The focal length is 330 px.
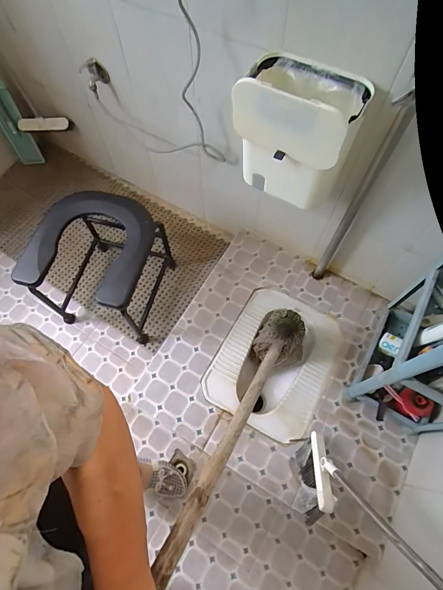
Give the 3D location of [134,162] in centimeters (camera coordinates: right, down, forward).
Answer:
(-41.0, -62.9, 157.3)

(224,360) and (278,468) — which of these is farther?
(224,360)

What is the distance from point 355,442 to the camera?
107.0cm

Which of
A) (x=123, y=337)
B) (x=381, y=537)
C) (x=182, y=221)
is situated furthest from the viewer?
(x=182, y=221)

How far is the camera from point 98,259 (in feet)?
4.75

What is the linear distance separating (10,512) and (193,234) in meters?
1.40

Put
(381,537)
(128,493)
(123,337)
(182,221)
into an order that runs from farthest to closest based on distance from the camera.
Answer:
(182,221), (123,337), (381,537), (128,493)

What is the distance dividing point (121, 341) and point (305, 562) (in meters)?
0.95

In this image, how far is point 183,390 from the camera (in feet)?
3.65

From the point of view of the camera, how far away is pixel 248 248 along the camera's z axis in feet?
4.51

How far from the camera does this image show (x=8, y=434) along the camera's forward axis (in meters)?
0.16

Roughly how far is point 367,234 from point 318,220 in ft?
0.55

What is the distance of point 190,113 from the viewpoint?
3.567 ft

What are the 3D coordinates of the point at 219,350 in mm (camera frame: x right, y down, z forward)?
(-8, 198, 1188)

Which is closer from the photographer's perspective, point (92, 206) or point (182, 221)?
point (92, 206)

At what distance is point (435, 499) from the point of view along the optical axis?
863mm

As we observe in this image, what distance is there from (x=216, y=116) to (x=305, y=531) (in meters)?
1.34

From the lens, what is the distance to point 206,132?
3.722 ft

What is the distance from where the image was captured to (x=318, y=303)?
1.28 metres

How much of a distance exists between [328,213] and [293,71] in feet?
1.49

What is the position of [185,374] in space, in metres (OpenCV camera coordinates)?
(-0.122, 0.273, 1.137)

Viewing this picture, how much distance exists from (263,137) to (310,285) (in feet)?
2.26

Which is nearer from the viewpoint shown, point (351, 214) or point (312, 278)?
point (351, 214)
